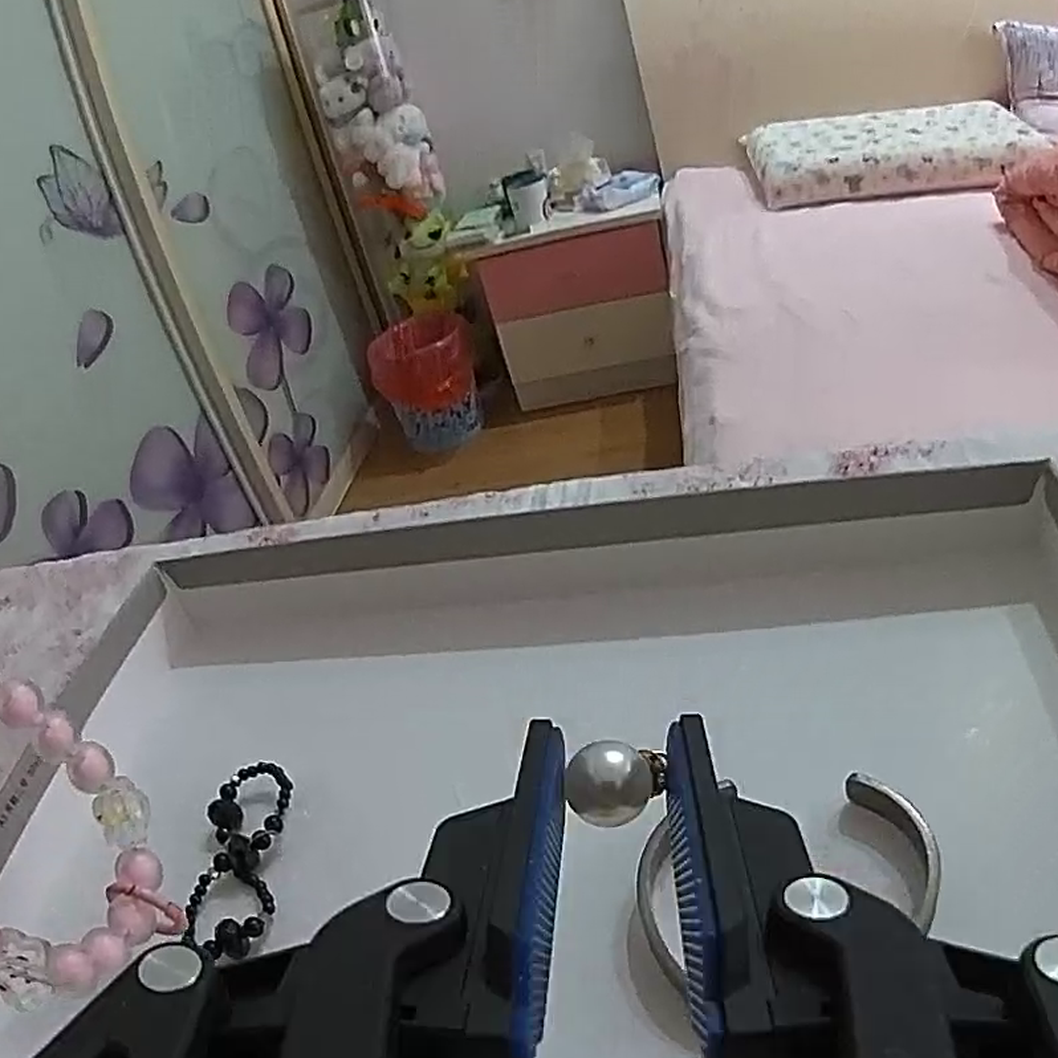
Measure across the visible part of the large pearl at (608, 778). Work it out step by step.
True span ≈ 1.3 cm
Edge pixels: (608, 741), (608, 826)
Span in the image = 826 - 741 = 85 px
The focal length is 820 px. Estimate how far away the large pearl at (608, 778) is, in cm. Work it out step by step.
Depth = focal length · true span / span in the image = 820 · 1.3 / 85 = 12.5 cm
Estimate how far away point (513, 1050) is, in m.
0.060
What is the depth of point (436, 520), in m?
0.271
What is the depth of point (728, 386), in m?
1.032
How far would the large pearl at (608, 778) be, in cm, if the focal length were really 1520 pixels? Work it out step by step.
Depth = focal length · true span / span in the image = 1520 · 1.3 / 85 = 23.2 cm
